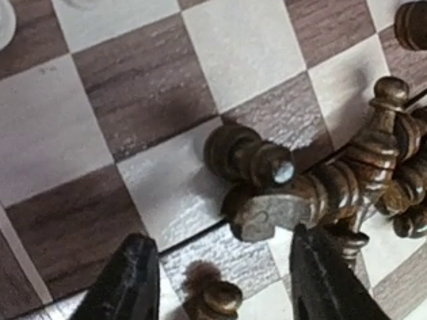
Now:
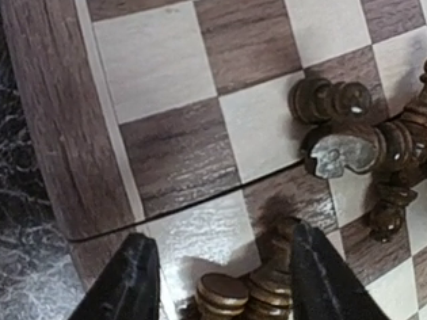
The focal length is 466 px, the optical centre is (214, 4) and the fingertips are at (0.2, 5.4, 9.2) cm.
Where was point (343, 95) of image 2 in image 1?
[260, 163]
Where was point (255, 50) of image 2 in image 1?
[156, 102]
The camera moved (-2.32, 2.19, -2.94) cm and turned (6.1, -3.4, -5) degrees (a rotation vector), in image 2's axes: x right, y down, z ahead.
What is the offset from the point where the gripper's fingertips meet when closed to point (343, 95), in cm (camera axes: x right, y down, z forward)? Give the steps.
Match in image 1: (260, 163)
Lens distortion: small
Corrected for the turn = (260, 163) rotated by (-6.1, 3.4, 5) degrees = (274, 227)
Disparity in y = 227 - 95 = 132 px
Pixels from centre = 227 - 4 = 223 px
Depth = (focal length * move down - pixels from centre * move ahead) / disparity = (466 * 2.19 - 223 * (-2.94)) / 132 = (1020.54 - (-655.62)) / 132 = 1676.16 / 132 = 12.7 cm
Right of the camera ~ 3.7 cm
Down from the camera ~ 2.6 cm
From the fingertips = (right, down, depth) - fingertips = (3.7, 2.6, 12.7) - (0.2, 5.4, 9.2) = (3.5, -2.8, 3.5) cm
Would closing now pinch that exact spot? no
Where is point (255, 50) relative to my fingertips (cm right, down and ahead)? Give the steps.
Match in image 1: (156, 102)
Lens distortion: small
Corrected for the turn = (156, 102) rotated by (-6.1, 3.4, 5) degrees = (172, 150)
Disparity in y = 150 - 50 = 100 px
Pixels from centre = 150 - 4 = 146 px
Depth = (focal length * move down - pixels from centre * move ahead) / disparity = (466 * 2.19 - 146 * (-2.94)) / 100 = (1020.54 - (-429.24)) / 100 = 1449.78 / 100 = 14.5 cm
Right of the camera = (x - centre x) * depth / focal length = (255 - 214) * 14.5 / 466 = 1.3 cm
Down from the camera = (y - centre y) * depth / focal length = (50 - 4) * 14.5 / 466 = 1.4 cm
From the fingertips = (right, down, depth) - fingertips = (1.3, 1.4, 14.5) - (0.2, 5.4, 9.2) = (1.1, -4.0, 5.3) cm
Would closing now pinch that exact spot? no
